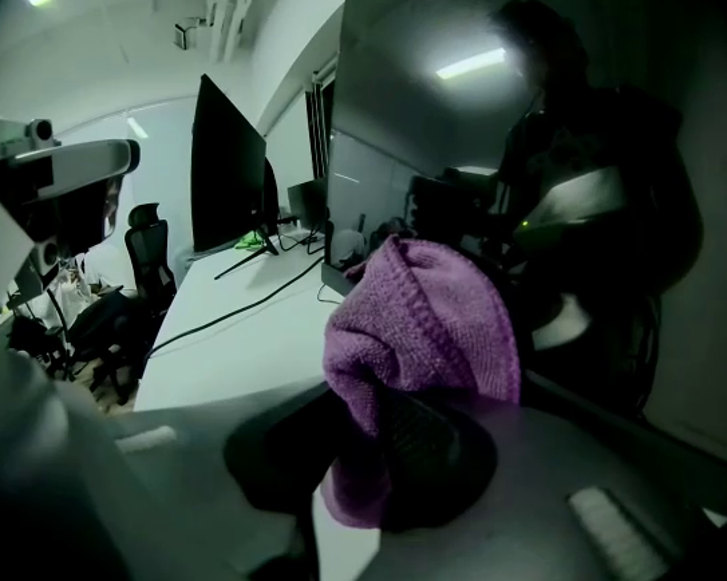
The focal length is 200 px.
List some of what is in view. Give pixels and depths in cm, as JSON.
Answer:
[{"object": "purple cloth", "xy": [425, 320], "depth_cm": 8.2}]

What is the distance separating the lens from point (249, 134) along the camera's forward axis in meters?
0.508

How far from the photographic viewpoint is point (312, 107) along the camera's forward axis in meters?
1.034

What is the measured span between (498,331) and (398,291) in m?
0.045

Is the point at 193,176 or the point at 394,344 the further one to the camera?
the point at 193,176

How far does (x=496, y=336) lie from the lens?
73 mm

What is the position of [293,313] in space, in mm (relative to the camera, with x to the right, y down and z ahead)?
(-120, 41, 339)

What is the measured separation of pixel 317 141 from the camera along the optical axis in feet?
3.731

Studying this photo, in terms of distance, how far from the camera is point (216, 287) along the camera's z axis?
470 mm

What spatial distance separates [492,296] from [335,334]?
0.073 metres

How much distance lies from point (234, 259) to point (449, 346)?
830 millimetres

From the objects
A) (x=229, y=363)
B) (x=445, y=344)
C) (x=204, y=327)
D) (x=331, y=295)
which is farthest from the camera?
(x=331, y=295)

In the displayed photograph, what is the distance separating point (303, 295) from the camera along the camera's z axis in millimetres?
398

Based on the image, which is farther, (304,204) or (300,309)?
(304,204)

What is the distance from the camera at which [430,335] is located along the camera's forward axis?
0.080 meters

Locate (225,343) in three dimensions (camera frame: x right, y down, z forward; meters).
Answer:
(-0.211, 0.084, 0.273)

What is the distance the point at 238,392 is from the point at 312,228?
0.939 meters

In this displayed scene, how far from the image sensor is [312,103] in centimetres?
101.7
